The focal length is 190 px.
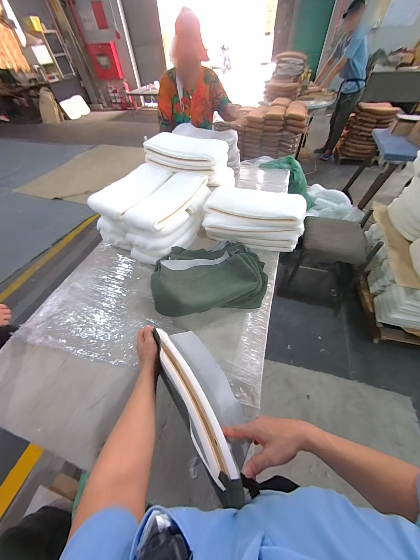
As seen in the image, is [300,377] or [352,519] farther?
[300,377]

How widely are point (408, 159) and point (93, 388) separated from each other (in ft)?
9.303

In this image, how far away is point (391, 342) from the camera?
130.5 cm

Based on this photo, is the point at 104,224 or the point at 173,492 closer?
the point at 173,492

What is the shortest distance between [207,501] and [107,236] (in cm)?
108.1

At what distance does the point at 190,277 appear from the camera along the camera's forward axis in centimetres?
85.2

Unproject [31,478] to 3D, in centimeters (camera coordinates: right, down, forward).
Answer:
(-95.0, 105.4, 102.8)

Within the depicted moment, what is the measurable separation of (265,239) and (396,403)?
1.284 meters

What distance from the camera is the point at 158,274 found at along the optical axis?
77.5cm

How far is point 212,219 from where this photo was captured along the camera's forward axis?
0.946 meters

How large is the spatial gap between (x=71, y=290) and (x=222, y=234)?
784mm

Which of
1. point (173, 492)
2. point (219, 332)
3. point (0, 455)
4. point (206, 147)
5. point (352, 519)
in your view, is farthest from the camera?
point (0, 455)

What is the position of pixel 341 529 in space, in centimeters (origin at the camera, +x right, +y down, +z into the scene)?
(13.5, 25.5, 19.8)

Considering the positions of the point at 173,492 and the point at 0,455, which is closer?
the point at 173,492

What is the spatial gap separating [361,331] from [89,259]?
1895 mm

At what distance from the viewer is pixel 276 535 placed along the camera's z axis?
20.6 centimetres

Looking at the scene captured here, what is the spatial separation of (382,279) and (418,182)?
66.4cm

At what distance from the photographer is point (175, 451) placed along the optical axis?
0.557m

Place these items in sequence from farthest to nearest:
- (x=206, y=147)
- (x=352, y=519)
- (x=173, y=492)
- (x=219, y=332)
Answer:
(x=206, y=147) → (x=219, y=332) → (x=173, y=492) → (x=352, y=519)

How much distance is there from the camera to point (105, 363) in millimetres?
704

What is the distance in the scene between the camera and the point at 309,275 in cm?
177.2

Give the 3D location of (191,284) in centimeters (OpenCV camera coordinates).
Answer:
(-8.0, 2.0, 82.0)

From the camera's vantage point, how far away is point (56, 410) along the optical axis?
63.0cm
